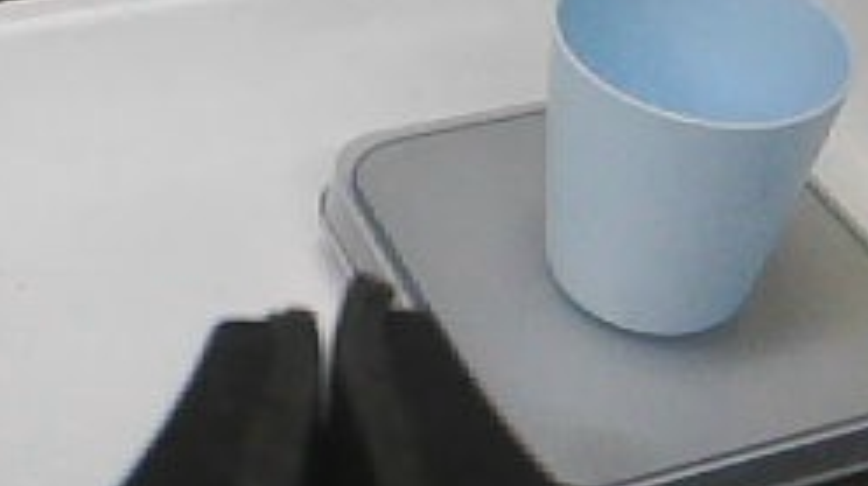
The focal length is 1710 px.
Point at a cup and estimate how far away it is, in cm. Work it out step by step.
Pixel: (694, 64)
Edge pixels: (548, 136), (814, 154)
Apparent span = sqrt((814 - 548)^2 + (154 - 136)^2) = 267 px
Actual span ≈ 6.5 cm
Depth = focal length * actual span / apparent span = 1710 * 6.5 / 267 = 41.6 cm
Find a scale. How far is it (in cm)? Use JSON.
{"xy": [803, 473], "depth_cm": 44.3}
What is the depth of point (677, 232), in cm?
42.8
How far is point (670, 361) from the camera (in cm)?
45.4
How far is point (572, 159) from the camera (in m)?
0.43
